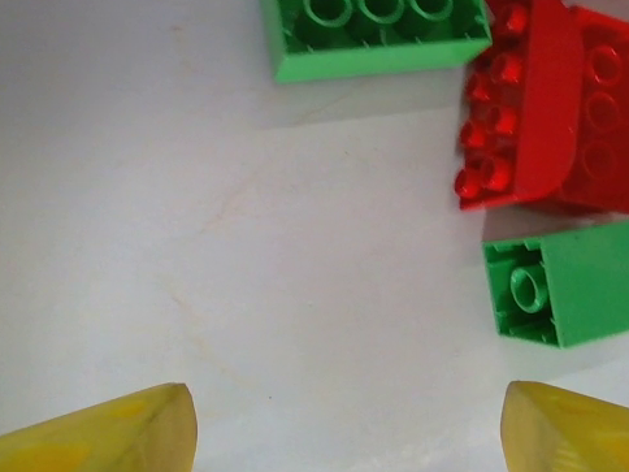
1. Which way does the small green brick at (x=573, y=285) slide in the picture if it's pulled toward the long green brick at (x=377, y=11), left or right?
Left
2. If a laser pointer's dot moved from the small green brick at (x=573, y=285) to the long green brick at (x=377, y=11) on a screen displaying this picture, would it travel left or right?
Left
